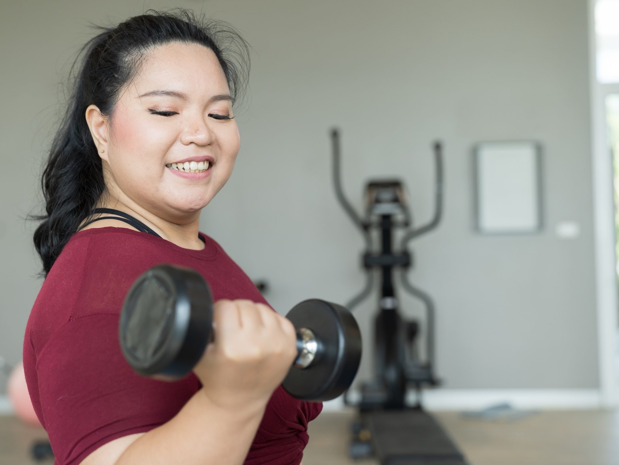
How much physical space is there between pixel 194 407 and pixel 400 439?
2.17 meters

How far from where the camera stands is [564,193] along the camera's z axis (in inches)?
148

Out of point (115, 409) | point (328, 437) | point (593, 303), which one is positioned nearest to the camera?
point (115, 409)

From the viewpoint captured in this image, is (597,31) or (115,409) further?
(597,31)

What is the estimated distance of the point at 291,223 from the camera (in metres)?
3.83

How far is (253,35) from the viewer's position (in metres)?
3.82

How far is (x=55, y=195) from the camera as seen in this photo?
0.80m

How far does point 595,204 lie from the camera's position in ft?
12.3

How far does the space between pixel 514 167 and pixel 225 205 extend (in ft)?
6.30

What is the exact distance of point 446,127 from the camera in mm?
3791

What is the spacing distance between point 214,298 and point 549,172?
355 centimetres

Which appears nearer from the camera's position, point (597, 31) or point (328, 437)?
point (328, 437)

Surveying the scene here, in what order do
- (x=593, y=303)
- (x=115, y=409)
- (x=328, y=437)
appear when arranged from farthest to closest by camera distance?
1. (x=593, y=303)
2. (x=328, y=437)
3. (x=115, y=409)

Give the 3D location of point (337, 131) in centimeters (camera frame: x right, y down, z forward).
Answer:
(18, -65, 369)

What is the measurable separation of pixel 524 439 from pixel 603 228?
1.53 m

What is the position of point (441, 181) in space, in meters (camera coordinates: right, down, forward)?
(0.76, -0.30, 3.31)

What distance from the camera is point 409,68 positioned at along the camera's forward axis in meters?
3.81

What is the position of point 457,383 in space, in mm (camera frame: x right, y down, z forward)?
(976, 990, 3779)

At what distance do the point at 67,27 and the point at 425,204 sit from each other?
8.88 feet

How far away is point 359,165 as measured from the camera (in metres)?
3.81

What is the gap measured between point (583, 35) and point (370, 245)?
1.98m

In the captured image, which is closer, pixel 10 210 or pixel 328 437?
pixel 328 437

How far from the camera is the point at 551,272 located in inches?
148
